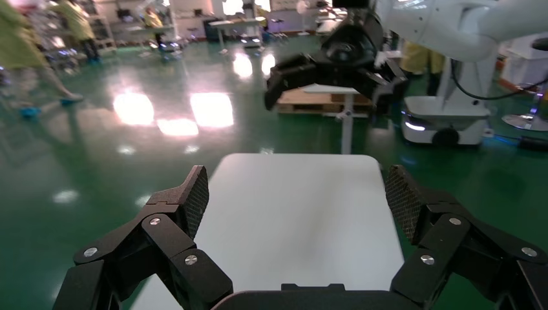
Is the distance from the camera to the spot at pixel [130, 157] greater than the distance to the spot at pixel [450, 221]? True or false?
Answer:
True.
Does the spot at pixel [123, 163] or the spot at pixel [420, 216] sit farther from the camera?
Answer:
The spot at pixel [123, 163].
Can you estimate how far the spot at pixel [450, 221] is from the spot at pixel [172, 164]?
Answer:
Around 2.24 m.
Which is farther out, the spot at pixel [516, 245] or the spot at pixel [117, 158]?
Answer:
The spot at pixel [117, 158].
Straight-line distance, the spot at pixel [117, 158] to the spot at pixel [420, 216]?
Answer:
Around 2.53 m.
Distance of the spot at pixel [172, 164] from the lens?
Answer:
Around 2.17 m.
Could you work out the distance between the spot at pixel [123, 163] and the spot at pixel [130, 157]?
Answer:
Around 0.09 m.
